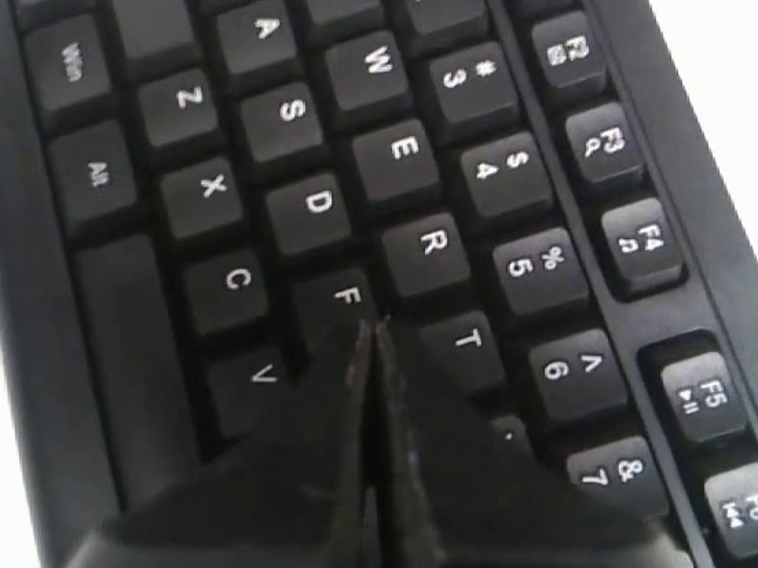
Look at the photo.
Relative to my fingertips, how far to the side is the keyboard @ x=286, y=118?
1.6 centimetres to the left
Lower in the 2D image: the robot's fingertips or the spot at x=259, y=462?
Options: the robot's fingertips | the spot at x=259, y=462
the spot at x=259, y=462
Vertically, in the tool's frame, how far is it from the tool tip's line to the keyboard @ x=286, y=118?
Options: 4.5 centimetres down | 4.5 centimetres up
4.5 centimetres up
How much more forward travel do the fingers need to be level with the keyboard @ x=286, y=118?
3.0 centimetres
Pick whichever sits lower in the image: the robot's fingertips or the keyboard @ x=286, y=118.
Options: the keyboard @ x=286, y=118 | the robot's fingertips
the robot's fingertips
